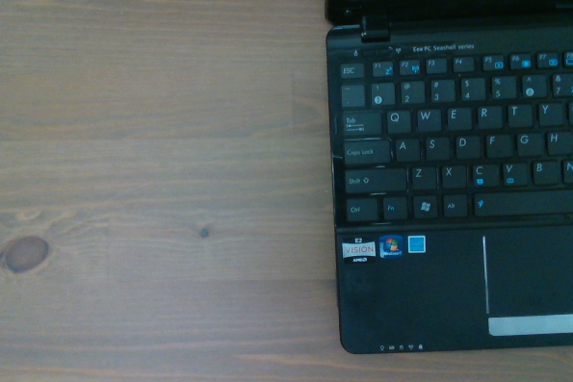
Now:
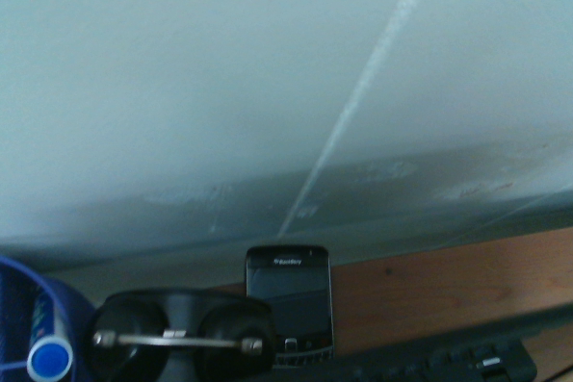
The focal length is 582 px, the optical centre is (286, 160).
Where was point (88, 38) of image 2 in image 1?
out of view
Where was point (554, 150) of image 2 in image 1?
out of view
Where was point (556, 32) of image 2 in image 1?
out of view
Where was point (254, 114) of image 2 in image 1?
out of view
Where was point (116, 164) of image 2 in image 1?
out of view
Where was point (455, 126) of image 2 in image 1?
out of view
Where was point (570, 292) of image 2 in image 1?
out of view
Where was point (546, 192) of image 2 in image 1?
out of view
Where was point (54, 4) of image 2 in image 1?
out of view
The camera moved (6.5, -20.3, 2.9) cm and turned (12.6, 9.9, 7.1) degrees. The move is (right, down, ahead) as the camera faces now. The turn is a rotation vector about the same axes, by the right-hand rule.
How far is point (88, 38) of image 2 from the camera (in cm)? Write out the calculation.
Same point in image 1: out of view, so can't triangulate
Estimated depth ≈ 14.1 cm
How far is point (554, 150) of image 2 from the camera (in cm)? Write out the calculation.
Same point in image 1: out of view, so can't triangulate
Estimated depth ≈ 33.0 cm
